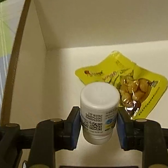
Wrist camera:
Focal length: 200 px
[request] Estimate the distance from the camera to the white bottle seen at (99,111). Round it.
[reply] Maybe 12 cm.
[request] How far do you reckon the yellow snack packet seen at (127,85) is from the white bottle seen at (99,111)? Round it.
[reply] Best guess: 14 cm.
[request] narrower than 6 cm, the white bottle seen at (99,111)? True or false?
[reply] True
